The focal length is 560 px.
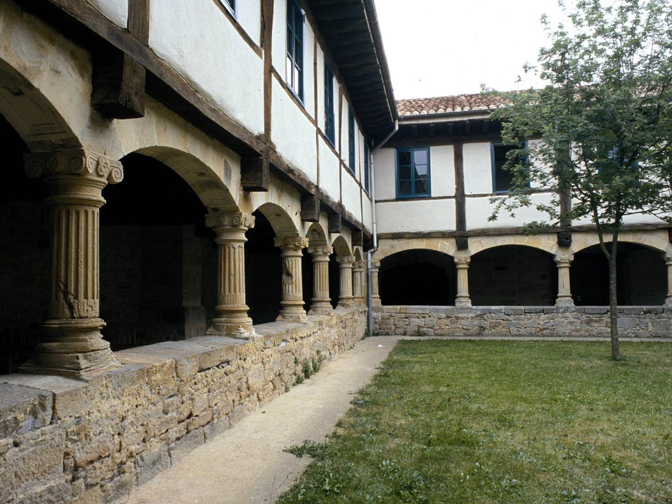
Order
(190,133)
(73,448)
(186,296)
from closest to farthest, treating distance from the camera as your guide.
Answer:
(73,448), (190,133), (186,296)

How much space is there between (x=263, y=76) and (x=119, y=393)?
3.55m

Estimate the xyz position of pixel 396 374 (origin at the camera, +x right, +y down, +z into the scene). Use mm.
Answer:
(802, 1625, 7497)

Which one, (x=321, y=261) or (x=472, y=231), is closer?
(x=321, y=261)

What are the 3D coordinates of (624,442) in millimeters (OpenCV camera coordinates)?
(2177, 1439, 4297)

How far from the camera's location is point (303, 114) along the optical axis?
7148 mm

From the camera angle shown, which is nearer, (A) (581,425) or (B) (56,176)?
(B) (56,176)

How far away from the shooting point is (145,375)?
349 cm

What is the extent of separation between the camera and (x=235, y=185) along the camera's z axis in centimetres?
526

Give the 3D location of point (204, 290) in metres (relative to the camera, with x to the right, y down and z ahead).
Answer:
(-2.32, 0.68, 9.89)

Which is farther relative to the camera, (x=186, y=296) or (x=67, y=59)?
(x=186, y=296)

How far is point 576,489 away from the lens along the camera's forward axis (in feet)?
10.9

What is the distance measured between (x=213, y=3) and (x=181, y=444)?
10.8ft

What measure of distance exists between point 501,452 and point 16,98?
373 centimetres

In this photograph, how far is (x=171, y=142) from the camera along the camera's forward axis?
4.01m

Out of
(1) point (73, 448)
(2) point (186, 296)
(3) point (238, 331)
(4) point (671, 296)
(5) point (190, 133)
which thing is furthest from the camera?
(4) point (671, 296)

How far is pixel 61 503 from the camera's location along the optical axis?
2.68m

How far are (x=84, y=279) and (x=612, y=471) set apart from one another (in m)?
3.45

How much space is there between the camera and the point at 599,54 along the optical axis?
8.69m

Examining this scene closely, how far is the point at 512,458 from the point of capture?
389 cm

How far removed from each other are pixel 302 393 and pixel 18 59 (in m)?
4.55

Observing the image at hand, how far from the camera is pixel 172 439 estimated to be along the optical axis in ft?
12.5

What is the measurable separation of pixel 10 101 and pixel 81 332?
1.25 meters
